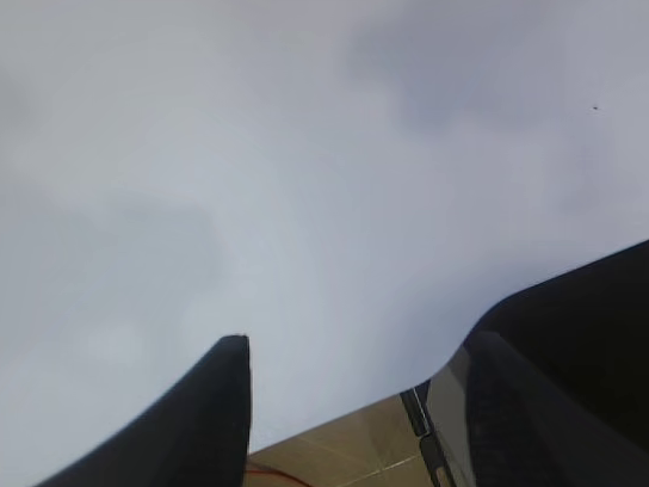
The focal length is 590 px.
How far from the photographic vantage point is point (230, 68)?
0.936 feet

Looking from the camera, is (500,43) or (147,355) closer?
(500,43)

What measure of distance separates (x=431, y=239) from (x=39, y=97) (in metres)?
0.203

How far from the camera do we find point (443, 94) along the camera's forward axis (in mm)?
281

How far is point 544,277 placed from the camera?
0.287 meters

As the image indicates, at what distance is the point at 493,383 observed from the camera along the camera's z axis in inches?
3.96

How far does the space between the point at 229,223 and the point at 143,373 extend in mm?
86

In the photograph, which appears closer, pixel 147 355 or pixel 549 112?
pixel 549 112

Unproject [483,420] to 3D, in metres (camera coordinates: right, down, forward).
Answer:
(0.029, 0.032, 0.107)

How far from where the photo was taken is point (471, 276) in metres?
0.288

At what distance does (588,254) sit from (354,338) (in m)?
0.122

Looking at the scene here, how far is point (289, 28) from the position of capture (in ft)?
0.925

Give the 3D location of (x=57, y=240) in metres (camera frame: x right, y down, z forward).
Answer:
(-0.131, -0.002, 0.297)

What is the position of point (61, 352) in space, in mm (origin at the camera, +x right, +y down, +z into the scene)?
(-131, 54, 302)

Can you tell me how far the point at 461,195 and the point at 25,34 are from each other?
22.5 centimetres

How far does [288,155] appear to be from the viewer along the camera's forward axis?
287 millimetres

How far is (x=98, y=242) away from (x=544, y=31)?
240mm

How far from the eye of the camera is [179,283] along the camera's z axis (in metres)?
0.296

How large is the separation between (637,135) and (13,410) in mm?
336

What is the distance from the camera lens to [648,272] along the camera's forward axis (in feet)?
2.128
